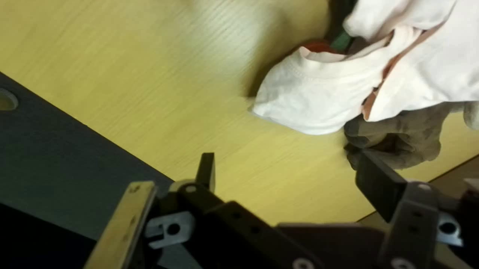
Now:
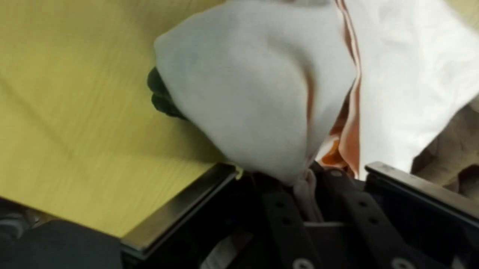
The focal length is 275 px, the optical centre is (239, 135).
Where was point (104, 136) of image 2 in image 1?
[103, 21]
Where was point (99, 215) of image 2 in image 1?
[74, 98]
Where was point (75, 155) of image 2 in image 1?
[66, 30]
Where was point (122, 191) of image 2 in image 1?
[105, 81]
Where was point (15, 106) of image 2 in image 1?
out of view
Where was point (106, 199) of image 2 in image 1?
[86, 84]
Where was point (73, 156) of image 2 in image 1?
[63, 31]
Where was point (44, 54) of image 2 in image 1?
out of view
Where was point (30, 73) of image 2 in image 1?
out of view
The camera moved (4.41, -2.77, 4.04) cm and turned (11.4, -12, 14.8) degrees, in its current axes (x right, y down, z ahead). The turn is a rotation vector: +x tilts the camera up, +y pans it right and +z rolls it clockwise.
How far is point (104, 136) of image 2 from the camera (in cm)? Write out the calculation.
In image 1: (103, 21)
Lens distortion: small
With the camera's turn undone = (103, 21) rotated by (-11.4, 12, -14.8) degrees = (158, 113)
Shift in x = 158 - 104 = 54 px
Pixels from centre = 158 - 239 = -81 px
Depth = (focal length * move right - pixels from centre * move ahead) / shift = (275 * 4.41 - (-81) * 4.04) / 54 = (1212.75 - (-327.24)) / 54 = 1539.99 / 54 = 28.5 cm
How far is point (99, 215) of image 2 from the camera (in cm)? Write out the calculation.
In image 1: (74, 98)
Lens distortion: small
With the camera's turn undone = (74, 98) rotated by (-11.4, 12, -14.8) degrees = (146, 186)
Shift in x = 146 - 99 = 47 px
Pixels from centre = 146 - 239 = -93 px
Depth = (focal length * move right - pixels from centre * move ahead) / shift = (275 * 4.41 - (-93) * 4.04) / 47 = (1212.75 - (-375.72)) / 47 = 1588.47 / 47 = 33.8 cm
